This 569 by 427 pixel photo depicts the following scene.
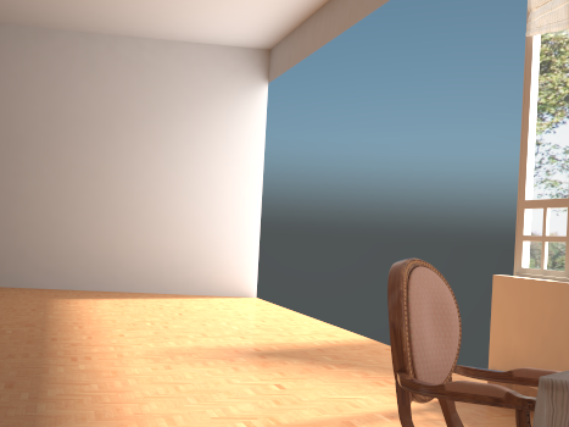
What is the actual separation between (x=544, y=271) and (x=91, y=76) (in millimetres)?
11326

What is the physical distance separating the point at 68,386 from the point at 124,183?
10539 mm

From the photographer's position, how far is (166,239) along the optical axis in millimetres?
17097

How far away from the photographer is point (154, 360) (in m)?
8.16

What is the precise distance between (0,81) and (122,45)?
76.0 inches

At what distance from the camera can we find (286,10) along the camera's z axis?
14397 mm

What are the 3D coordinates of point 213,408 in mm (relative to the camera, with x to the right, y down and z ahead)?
(-395, 1088, 6058)

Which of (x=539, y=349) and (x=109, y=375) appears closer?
(x=539, y=349)

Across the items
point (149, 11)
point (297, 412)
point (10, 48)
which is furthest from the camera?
point (10, 48)

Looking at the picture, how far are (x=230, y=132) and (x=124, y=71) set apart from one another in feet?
6.26

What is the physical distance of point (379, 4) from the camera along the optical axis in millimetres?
11363

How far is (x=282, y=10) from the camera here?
14.4 m

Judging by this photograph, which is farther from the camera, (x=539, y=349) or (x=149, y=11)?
(x=149, y=11)

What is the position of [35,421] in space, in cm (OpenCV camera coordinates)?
(-123, 103, 537)

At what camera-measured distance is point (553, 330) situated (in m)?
6.37

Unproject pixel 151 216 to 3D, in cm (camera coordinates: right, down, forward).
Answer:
(-209, 5, 1706)

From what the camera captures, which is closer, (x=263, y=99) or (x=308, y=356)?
(x=308, y=356)

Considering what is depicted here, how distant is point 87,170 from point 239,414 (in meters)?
11.5

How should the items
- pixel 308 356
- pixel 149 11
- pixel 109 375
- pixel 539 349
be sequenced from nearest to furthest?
1. pixel 539 349
2. pixel 109 375
3. pixel 308 356
4. pixel 149 11

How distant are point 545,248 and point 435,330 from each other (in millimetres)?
3982

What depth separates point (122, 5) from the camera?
580 inches

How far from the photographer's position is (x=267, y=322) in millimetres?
12366

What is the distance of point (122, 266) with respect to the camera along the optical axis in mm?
16949
